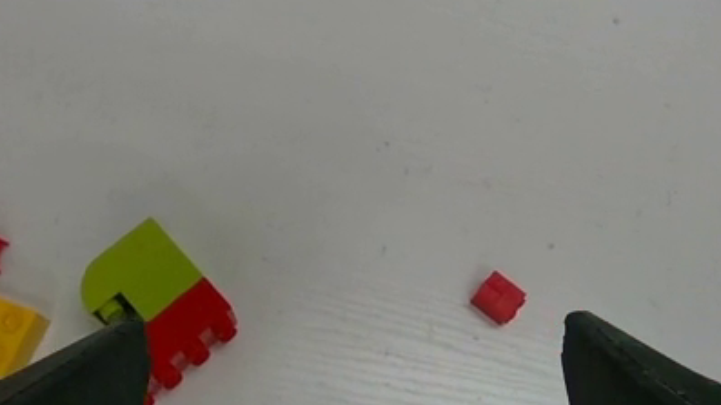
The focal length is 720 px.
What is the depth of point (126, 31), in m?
0.389
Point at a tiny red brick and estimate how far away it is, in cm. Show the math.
Location: (498, 296)
Edges: (480, 285), (518, 313)
Size in the image = √((518 - 480)² + (313 - 285)²) = 47 px
Actual size ≈ 2.2 cm
Distance = focal length × actual size / size in the image = 720 × 2.2 / 47 = 33.7 cm
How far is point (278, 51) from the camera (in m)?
0.394
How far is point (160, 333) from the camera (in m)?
0.307
